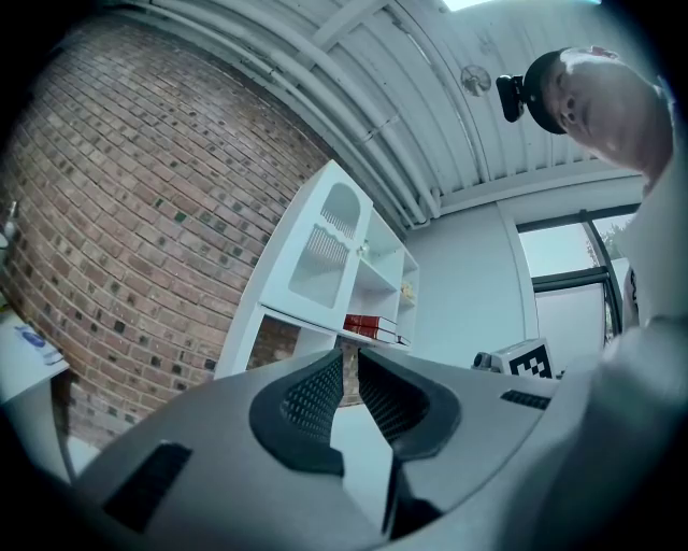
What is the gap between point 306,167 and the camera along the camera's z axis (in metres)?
0.94

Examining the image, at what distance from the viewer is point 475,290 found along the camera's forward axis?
3.596ft

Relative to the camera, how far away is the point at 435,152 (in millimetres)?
1227

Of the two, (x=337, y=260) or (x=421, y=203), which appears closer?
(x=337, y=260)

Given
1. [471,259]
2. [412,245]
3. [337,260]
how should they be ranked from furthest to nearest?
[412,245]
[471,259]
[337,260]

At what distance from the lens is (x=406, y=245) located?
1.82 metres

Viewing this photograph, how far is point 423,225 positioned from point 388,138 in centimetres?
96.1

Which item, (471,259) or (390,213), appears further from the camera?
(390,213)

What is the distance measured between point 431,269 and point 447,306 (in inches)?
15.95

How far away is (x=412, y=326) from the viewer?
1048 mm

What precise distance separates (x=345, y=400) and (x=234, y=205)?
1282 mm

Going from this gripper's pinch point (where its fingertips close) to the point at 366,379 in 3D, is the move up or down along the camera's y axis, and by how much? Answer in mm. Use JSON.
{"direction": "down", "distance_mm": 18}

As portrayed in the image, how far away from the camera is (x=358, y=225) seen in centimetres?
69.5

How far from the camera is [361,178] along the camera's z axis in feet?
4.49

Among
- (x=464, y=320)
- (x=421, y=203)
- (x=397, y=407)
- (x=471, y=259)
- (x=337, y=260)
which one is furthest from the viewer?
(x=421, y=203)

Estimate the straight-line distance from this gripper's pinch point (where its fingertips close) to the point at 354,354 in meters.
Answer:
1.03

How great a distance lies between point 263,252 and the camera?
0.63 metres

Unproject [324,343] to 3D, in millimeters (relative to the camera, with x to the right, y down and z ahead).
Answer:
(-72, 261, 560)

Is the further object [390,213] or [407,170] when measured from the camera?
[390,213]

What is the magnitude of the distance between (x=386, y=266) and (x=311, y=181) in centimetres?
69.3

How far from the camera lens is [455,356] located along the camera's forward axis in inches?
38.74

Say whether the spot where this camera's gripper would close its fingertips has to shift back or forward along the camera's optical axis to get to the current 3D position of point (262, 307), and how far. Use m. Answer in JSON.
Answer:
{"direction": "forward", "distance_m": 0.285}

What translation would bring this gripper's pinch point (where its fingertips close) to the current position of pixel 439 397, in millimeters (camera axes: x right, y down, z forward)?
(29, -4, -61)

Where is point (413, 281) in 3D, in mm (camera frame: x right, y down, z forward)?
(536, 72, 1199)

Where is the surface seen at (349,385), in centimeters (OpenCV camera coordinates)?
(3.9, 75.0, 94.5)

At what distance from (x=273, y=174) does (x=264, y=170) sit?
0.05 meters

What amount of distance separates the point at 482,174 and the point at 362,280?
1.69m
